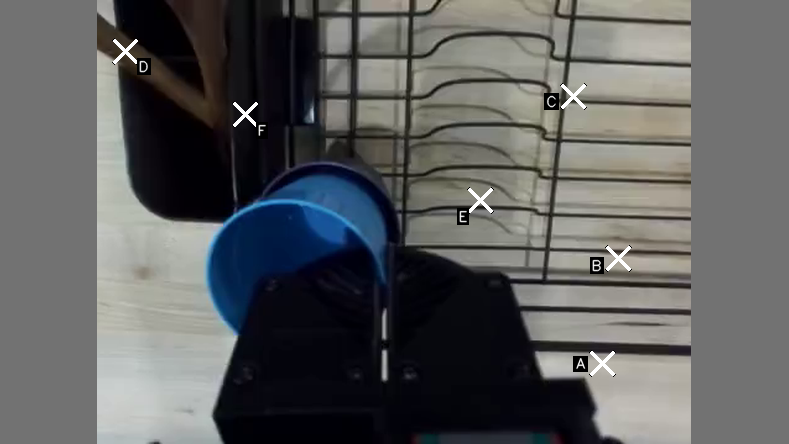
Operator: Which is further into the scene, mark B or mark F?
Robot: mark B
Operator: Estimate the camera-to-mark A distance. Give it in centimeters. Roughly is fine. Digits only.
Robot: 40
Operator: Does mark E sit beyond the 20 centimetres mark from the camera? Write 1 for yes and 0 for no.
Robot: 1
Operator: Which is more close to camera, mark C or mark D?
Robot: mark D
